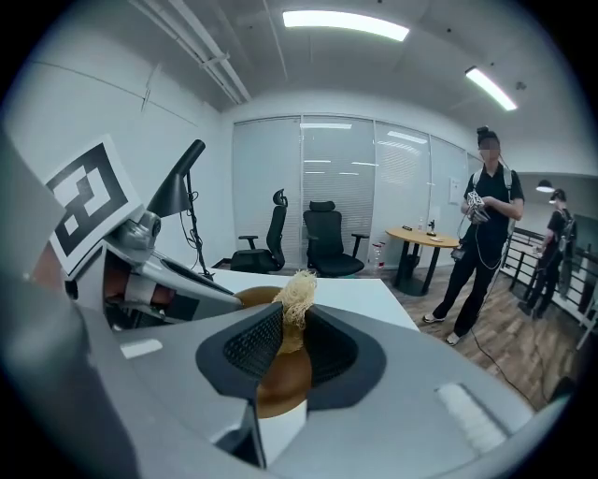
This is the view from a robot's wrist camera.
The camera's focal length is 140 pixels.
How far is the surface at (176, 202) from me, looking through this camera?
roughly 289 millimeters

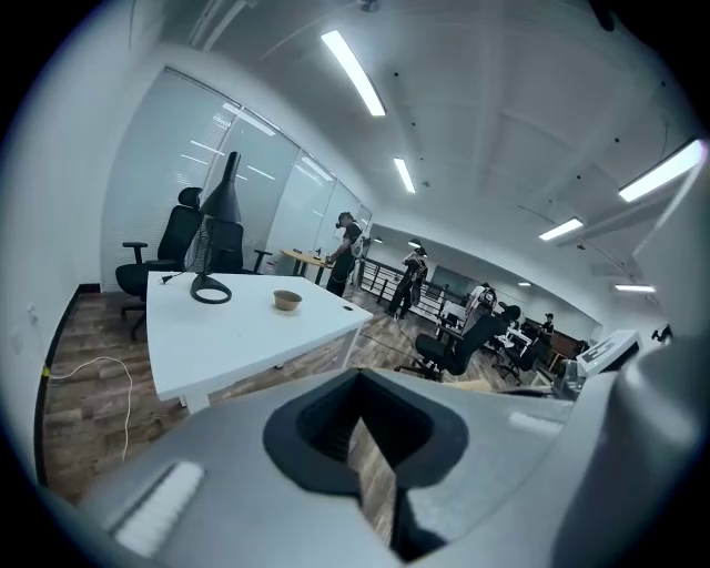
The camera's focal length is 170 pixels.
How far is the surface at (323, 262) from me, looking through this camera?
roughly 2581 millimeters

